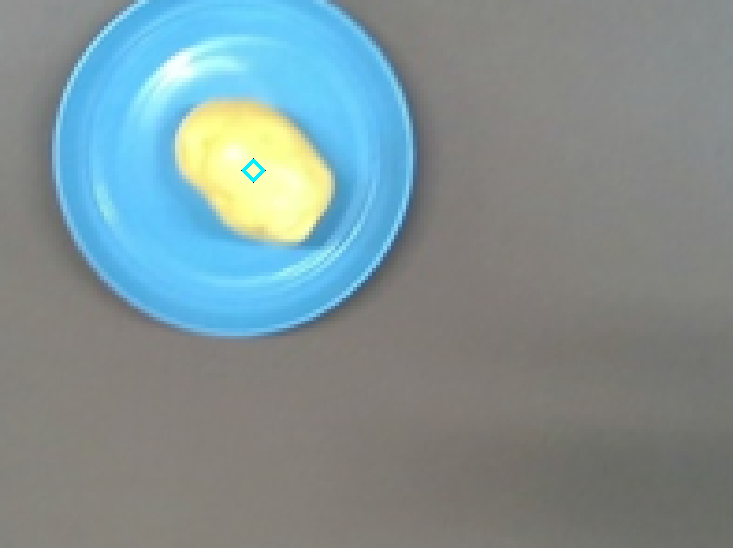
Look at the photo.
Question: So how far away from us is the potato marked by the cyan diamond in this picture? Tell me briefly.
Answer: Somewhere near 515 mm.

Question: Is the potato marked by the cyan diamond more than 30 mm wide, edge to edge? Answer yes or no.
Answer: yes

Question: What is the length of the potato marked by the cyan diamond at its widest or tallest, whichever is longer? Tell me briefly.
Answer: 91 mm, roughly.

